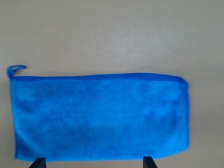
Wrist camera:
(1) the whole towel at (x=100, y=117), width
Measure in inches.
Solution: 5.7
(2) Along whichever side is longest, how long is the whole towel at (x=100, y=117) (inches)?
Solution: 11.4
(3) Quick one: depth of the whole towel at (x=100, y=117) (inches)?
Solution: 10.4
